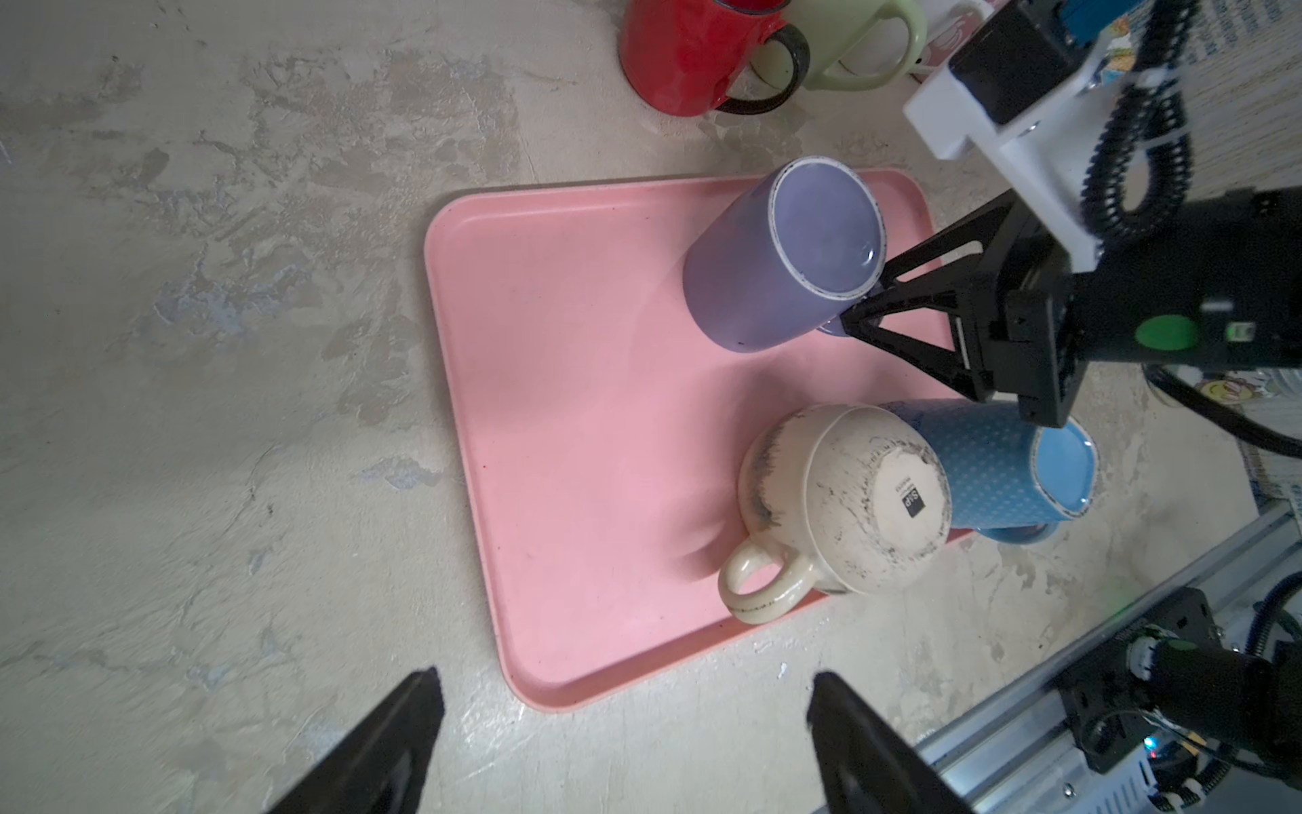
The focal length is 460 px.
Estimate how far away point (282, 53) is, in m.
0.25
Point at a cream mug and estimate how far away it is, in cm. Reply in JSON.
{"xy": [843, 487], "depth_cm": 22.0}
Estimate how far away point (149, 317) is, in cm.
22.1
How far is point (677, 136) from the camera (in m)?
0.32
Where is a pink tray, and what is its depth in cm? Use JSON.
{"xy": [612, 416], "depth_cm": 27.8}
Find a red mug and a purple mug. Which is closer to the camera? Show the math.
Red mug: pixel (689, 43), depth ≈ 26.5 cm
Purple mug: pixel (784, 261), depth ≈ 22.5 cm
Comparison: 22.5 < 26.5
Closer: purple mug
